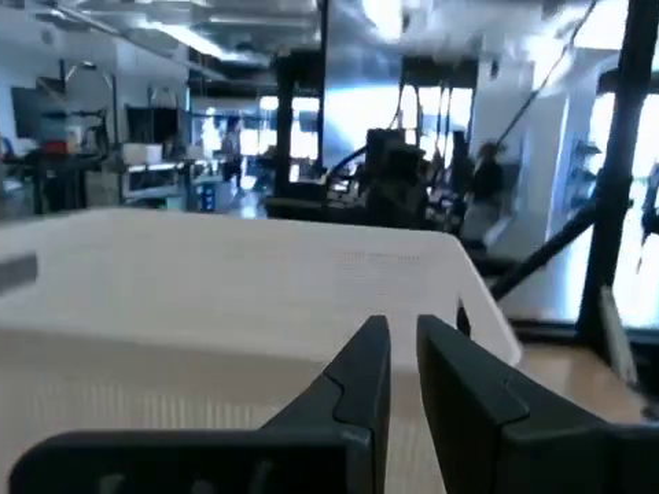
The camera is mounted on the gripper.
Which is closer: the surface at [430, 34], the surface at [51, 358]?
It looks like the surface at [51, 358] is nearer.
I'd like to know the distance between the surface at [11, 70] and the surface at [326, 125].
My estimate is 341.7 cm.
Which would the camera see as farther away: the surface at [207, 369] or the surface at [522, 292]?
I'd go with the surface at [522, 292].
Can you tell how far the surface at [326, 125] is from the camera?
Roughly 110.1 cm from the viewpoint.
